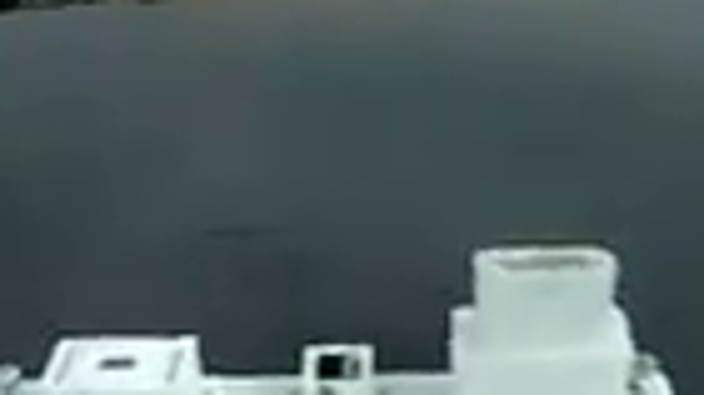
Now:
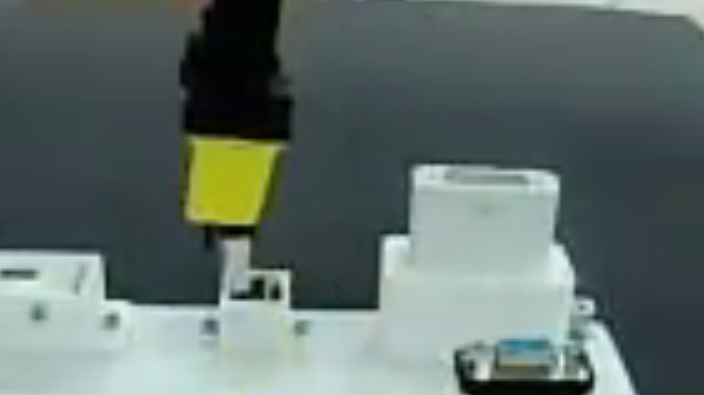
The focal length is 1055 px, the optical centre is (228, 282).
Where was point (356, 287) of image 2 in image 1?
[430, 346]
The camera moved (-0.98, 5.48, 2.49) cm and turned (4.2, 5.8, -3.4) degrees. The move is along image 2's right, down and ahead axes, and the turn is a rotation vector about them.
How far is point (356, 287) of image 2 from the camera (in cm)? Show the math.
Same point in image 1: (430, 346)
Lens distortion: small
Without the rotation = (430, 346) rotated by (-4.2, -5.8, 3.4) degrees = (316, 431)
Disparity in y = 431 − 287 = 144 px
Pixels from centre = 431 − 282 = 149 px
Depth = (focal length × move down − pixels from centre × move ahead) ÷ disparity = (1055 × 5.48 − 149 × 2.49) ÷ 144 = (5781.4 − 371.01) ÷ 144 = 5410.39 ÷ 144 = 37.6 cm
